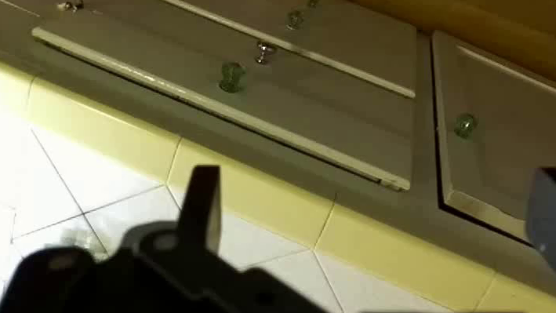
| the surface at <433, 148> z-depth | 741 millimetres |
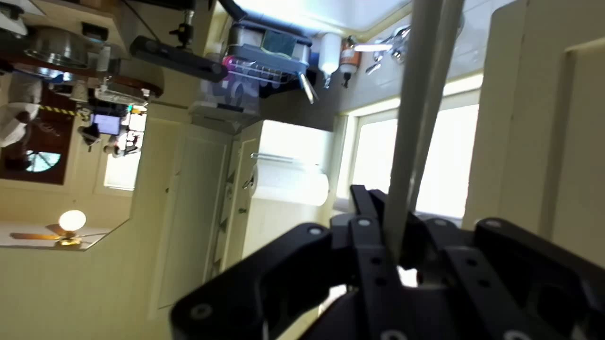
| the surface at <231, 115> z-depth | 1839 millimetres |
